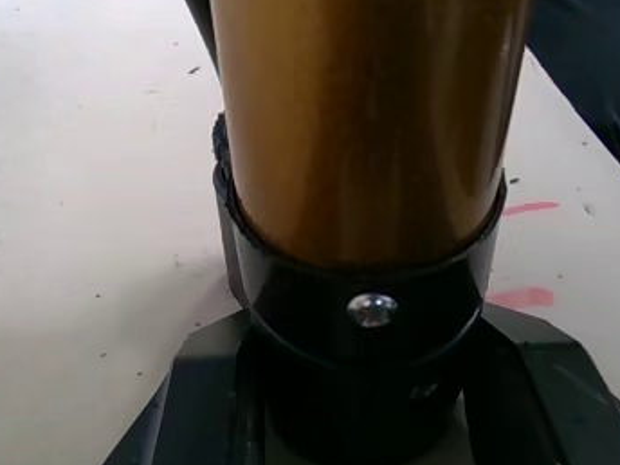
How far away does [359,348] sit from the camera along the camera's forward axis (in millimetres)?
74

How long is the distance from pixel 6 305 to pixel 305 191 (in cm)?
7.0

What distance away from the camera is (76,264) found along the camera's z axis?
11.9cm

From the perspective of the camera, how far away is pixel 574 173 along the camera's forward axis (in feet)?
0.452

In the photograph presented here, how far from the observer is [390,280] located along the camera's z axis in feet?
0.225

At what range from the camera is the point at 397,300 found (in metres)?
0.070

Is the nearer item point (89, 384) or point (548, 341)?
point (548, 341)

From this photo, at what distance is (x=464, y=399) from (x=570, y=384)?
0.028 m

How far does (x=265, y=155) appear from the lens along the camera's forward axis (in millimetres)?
65

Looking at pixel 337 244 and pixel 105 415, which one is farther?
pixel 105 415

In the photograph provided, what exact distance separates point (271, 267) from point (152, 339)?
43 mm

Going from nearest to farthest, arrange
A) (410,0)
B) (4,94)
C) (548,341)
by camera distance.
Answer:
(410,0)
(548,341)
(4,94)

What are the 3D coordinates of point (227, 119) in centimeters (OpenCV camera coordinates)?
(-0.8, -1.1, 6.9)

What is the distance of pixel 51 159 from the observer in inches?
5.47

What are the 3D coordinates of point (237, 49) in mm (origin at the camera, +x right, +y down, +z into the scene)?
(-6, -16, 61)

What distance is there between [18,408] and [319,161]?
2.54 inches

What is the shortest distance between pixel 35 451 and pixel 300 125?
63 mm

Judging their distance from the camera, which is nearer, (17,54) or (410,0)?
(410,0)

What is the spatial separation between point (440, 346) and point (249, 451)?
0.024m

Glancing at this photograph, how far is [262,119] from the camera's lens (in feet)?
0.207

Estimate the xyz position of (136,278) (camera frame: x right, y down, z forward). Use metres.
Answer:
(-0.029, 0.008, 0.117)

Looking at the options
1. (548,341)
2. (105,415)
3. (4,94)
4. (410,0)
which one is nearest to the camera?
(410,0)

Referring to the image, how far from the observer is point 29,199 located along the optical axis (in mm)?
131
